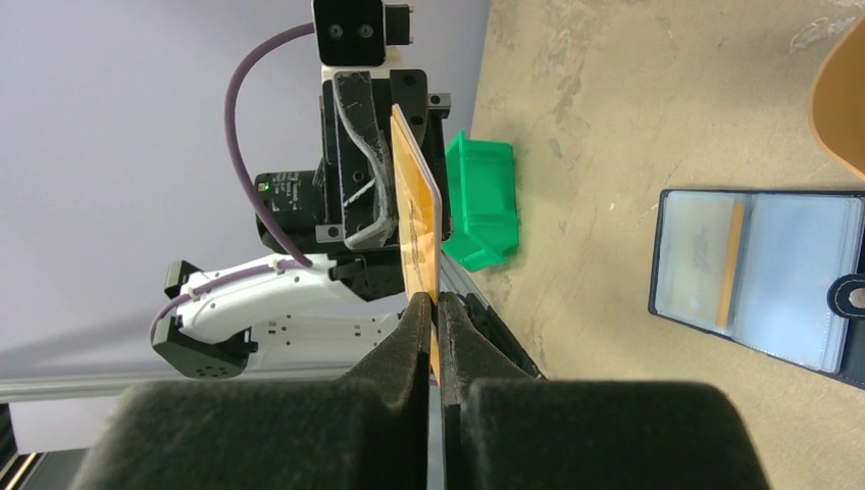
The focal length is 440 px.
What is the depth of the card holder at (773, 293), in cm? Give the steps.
True size: about 10.0 cm
Edge pixels: (756, 349), (758, 191)
Size in the image = sqrt((758 - 756)^2 + (349 - 191)^2) = 158 px
Depth = focal length * true size / size in the image = 440 * 10.0 / 158 = 27.8 cm
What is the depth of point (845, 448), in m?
0.241
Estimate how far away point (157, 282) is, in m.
0.789
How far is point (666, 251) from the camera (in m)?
0.351
